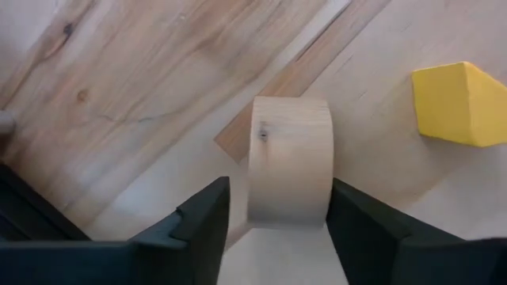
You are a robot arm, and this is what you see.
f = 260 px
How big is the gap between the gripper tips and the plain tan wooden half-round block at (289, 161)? 2.4 cm.
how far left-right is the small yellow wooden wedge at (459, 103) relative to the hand 5.8 cm to the right.
